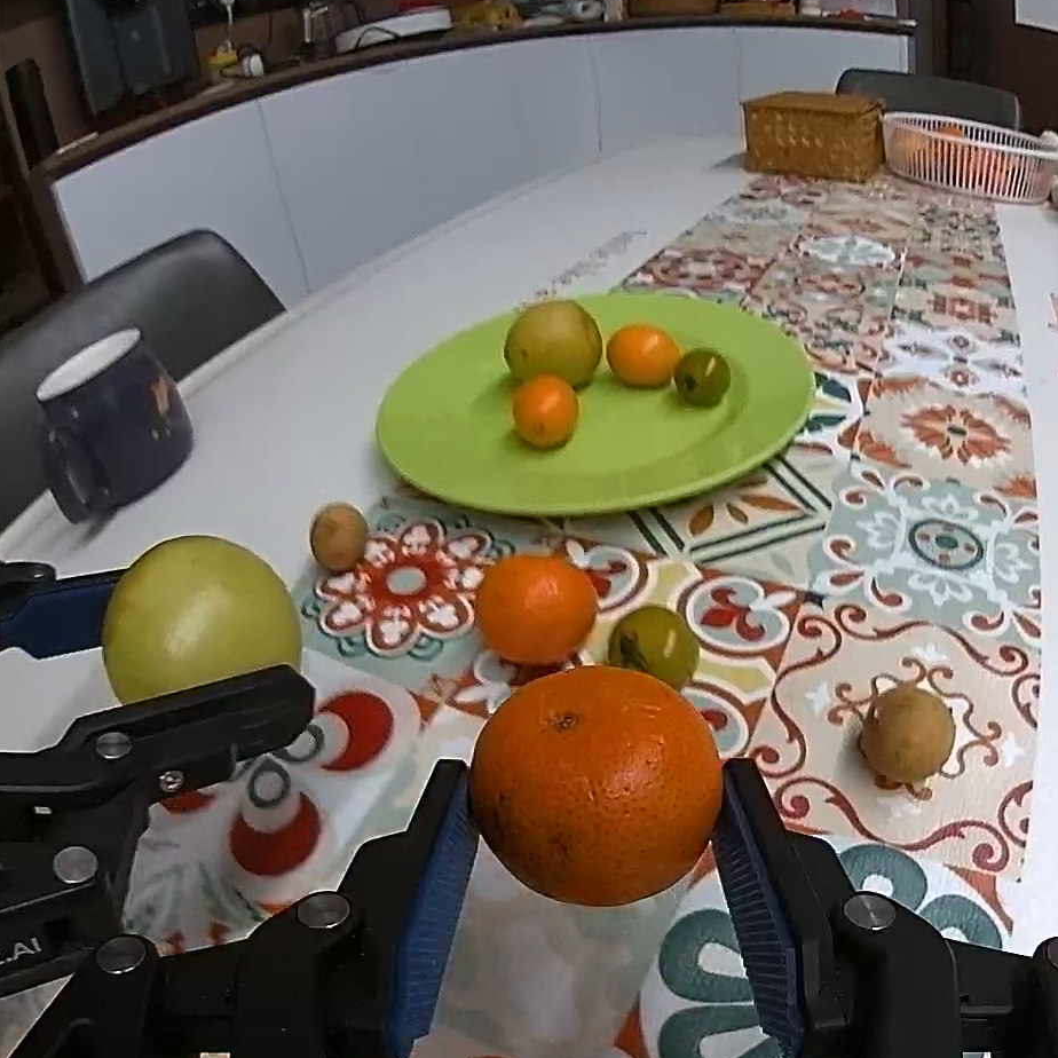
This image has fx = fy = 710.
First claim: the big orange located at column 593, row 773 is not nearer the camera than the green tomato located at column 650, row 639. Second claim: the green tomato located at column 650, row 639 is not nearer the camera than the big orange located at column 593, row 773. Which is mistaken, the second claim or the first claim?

The first claim.

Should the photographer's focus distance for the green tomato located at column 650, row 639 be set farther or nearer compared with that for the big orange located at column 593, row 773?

Farther.

